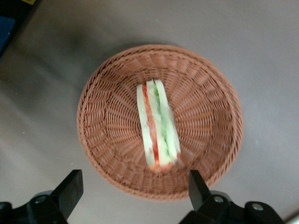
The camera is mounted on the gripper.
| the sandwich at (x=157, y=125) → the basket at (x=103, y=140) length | 6 inches |
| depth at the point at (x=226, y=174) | 15 inches |
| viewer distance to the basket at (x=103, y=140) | 15 inches |
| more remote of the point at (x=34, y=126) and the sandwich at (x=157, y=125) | the point at (x=34, y=126) |
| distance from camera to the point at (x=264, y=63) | 12 inches |
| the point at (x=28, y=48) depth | 14 inches |
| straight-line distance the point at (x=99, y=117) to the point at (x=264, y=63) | 13 inches |
